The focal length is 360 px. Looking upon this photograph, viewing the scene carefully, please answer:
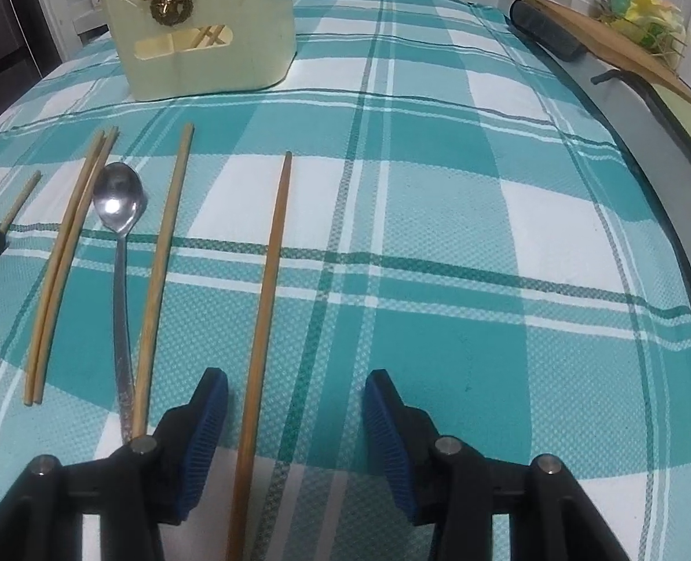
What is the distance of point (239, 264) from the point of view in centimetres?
16.5

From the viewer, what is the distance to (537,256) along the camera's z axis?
0.17 meters

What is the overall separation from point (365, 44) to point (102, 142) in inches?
11.35

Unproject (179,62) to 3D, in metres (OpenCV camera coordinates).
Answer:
(-0.136, -0.190, 0.240)

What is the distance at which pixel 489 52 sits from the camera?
35.0cm

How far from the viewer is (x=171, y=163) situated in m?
0.21

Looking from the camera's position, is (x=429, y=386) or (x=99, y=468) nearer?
(x=99, y=468)

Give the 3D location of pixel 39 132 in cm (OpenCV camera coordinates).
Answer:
(-33.8, -17.3, 26.4)

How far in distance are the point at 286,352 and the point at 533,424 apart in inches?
4.26

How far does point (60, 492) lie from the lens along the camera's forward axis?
0.164 ft

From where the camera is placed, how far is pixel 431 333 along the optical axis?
14.7 centimetres

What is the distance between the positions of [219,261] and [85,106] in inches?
12.43

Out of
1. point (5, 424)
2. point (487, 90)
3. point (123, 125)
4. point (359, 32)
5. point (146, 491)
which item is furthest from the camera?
point (359, 32)

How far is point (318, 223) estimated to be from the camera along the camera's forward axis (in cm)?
18.1

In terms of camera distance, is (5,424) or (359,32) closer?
(5,424)

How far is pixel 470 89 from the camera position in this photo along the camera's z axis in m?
0.28

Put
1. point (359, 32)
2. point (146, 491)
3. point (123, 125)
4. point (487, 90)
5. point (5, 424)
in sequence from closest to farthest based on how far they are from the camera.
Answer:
1. point (146, 491)
2. point (5, 424)
3. point (123, 125)
4. point (487, 90)
5. point (359, 32)

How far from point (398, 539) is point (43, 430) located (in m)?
0.16

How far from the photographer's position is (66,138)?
248mm

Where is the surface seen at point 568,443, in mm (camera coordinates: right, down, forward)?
(97, 67, 117)

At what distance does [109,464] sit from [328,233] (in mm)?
141

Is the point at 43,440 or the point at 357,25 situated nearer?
the point at 43,440

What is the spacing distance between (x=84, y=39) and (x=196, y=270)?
963 mm
